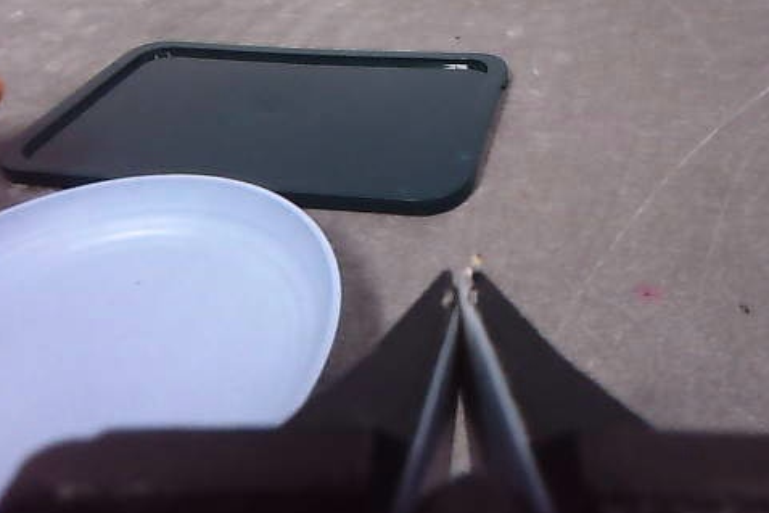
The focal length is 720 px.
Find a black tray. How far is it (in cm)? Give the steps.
Pixel: (343, 131)
Endpoints: (43, 117), (488, 135)
Apparent span = √((488 - 43)² + (135 - 117)²) = 445 px
True span ≈ 26.7 cm
Depth = focal length · true span / apparent span = 720 · 26.7 / 445 = 43.2 cm
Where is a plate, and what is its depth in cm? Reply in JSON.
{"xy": [150, 299], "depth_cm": 31.2}
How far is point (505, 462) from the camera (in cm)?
8.7
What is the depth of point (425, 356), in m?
0.096
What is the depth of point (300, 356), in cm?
27.9
